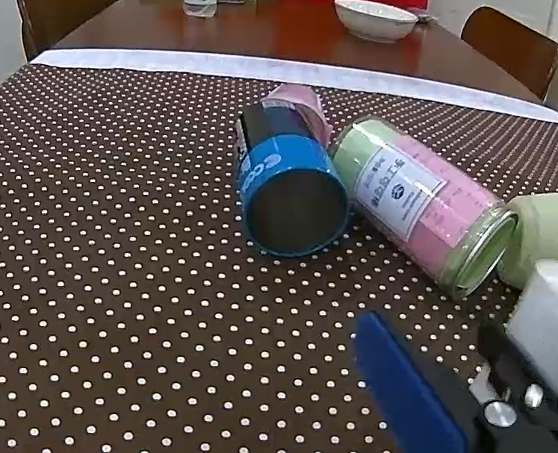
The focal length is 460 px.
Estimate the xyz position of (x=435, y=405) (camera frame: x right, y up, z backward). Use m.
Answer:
(0.033, -0.035, -0.083)

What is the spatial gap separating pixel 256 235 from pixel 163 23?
24.54 inches

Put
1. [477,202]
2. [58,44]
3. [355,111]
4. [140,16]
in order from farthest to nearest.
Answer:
[140,16], [58,44], [355,111], [477,202]

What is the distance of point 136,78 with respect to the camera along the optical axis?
20.31 inches

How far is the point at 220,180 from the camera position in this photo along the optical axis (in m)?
0.364

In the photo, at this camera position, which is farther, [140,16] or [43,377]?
[140,16]

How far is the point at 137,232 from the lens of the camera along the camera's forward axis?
299mm

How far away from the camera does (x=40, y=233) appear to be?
281 millimetres

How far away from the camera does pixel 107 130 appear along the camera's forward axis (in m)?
0.402

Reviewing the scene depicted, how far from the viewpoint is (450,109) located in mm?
576

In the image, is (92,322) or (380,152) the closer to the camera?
(92,322)

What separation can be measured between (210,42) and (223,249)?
1.582 feet

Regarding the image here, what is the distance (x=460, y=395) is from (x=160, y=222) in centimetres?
25.9

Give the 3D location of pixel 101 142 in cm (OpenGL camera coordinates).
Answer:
(-15.7, 7.5, -38.4)

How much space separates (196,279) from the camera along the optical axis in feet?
0.904

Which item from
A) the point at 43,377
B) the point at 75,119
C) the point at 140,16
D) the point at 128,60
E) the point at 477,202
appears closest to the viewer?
the point at 43,377

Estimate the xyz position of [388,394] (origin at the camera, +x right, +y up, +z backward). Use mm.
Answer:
(27, -39, -102)

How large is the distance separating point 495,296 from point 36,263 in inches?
12.25

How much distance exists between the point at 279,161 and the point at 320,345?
110 mm

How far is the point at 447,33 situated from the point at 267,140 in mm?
939

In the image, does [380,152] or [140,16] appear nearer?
[380,152]

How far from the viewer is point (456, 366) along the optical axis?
0.250 meters

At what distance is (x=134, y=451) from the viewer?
0.181 metres
